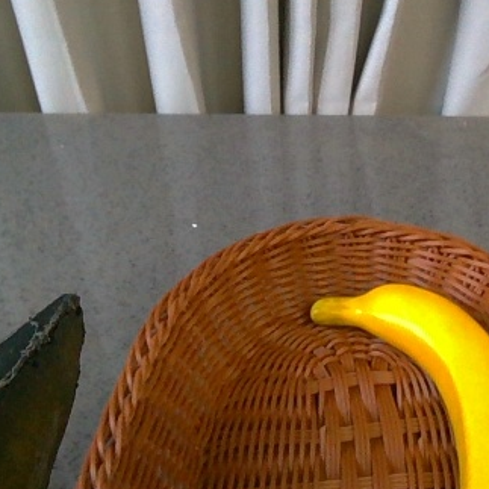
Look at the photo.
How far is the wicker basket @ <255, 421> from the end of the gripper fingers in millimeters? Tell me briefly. 264 mm.
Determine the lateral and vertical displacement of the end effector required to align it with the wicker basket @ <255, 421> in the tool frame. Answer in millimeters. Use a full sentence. It's 24 mm to the left and 217 mm down in the gripper's frame.
